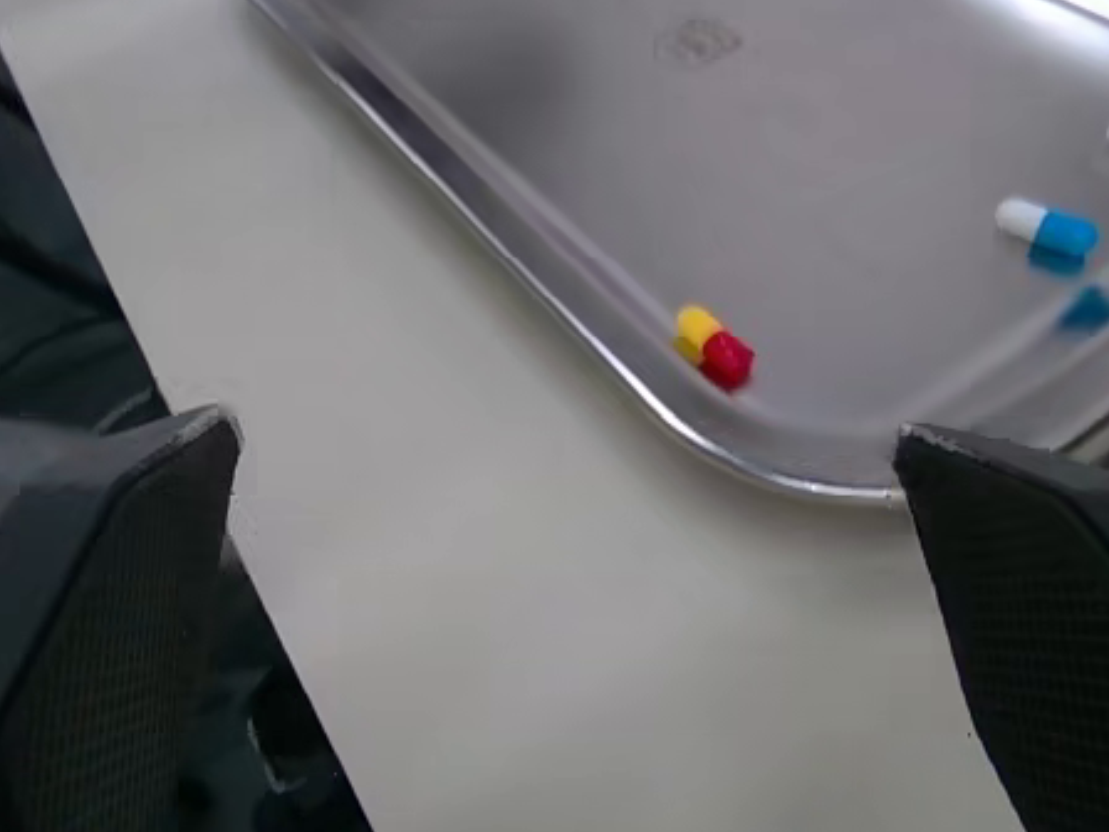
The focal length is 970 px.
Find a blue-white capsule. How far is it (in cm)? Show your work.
Location: (1065, 234)
Edges: (999, 212), (1095, 244)
Span in pixels = sqrt((1095 - 999)**2 + (244 - 212)**2) = 101 px
Actual span ~ 2.1 cm
Depth = focal length * actual span / span in pixels = 970 * 2.1 / 101 = 20.2 cm
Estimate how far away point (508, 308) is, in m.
0.228
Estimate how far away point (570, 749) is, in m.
0.164
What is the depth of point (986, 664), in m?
0.086
